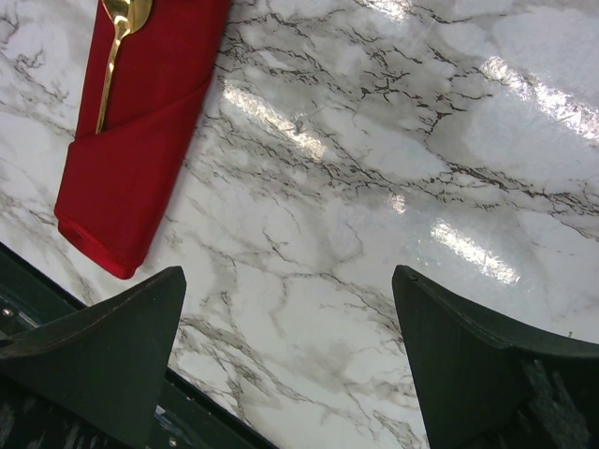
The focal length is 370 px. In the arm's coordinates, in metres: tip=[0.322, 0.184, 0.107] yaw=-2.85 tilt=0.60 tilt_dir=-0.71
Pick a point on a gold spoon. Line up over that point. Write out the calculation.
Gold spoon: pixel (127, 14)
Going straight down, the gripper lands at: (342, 206)
Offset right in the image ≈ -0.123 m
Offset up in the image ≈ 0.111 m
Image right, in the arm's axes = (cos(yaw), sin(yaw)) = (cos(-2.85), sin(-2.85)) = (-0.958, -0.287)
Image up, in the arm's axes = (-sin(yaw), cos(yaw)) = (0.287, -0.958)
Move = offset right × image right + offset up × image up = -0.123 × (-0.958, -0.287) + 0.111 × (0.287, -0.958) = (0.150, -0.071) m
New position = tip + move = (0.322, 0.184) + (0.150, -0.071) = (0.472, 0.113) m
Length of the move = √(0.150² + (-0.071)²) = 0.166 m
Lined up before the move (within 0.02 m)? 0.166 ≥ 0.02, so no
